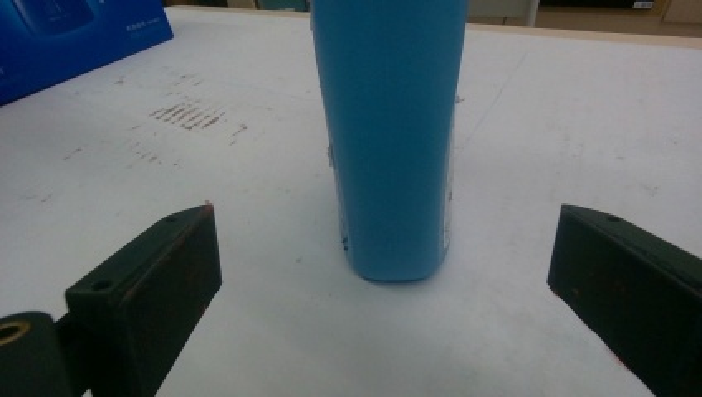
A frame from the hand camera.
### Which one is more in the foreground, the surface at (239, 93) or the surface at (237, 215)?
surface at (237, 215)

### How far apart, point to point, are the surface at (254, 189) and the surface at (143, 90) in inches? Number only.
9.9

### Which one is closer to the lens, the surface at (35, 110) or the surface at (254, 189), in this image?
surface at (254, 189)

### The surface at (217, 134) — depth in inches? Number only.
11.8

